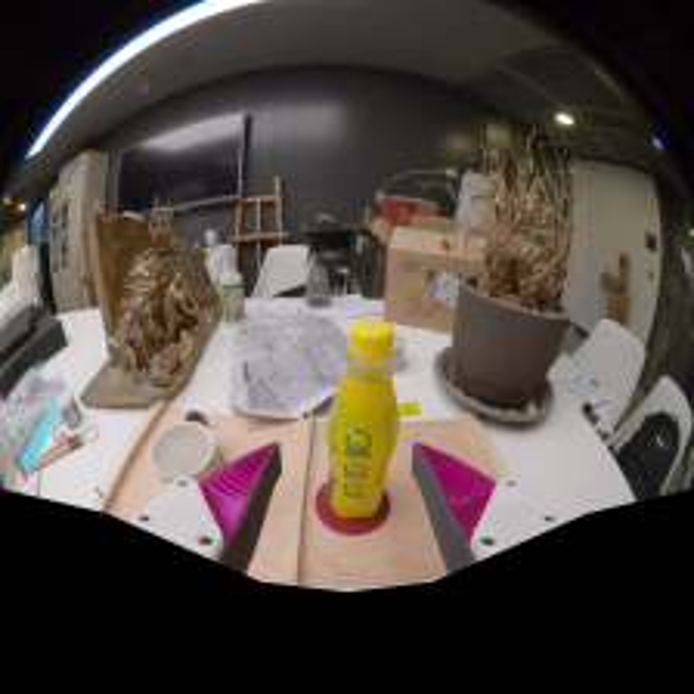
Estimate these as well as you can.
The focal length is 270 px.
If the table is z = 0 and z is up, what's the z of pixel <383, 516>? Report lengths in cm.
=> 0.0 cm.
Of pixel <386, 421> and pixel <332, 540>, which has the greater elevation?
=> Pixel <386, 421>.
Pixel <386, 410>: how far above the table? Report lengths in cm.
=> 16.9 cm.
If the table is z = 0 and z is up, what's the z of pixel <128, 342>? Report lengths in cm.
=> 9.3 cm.
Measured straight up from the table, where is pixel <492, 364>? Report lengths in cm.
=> 10.1 cm.
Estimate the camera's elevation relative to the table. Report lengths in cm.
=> 30.2 cm.
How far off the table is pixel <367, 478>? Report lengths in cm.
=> 9.3 cm.
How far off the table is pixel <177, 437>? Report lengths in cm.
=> 6.8 cm.
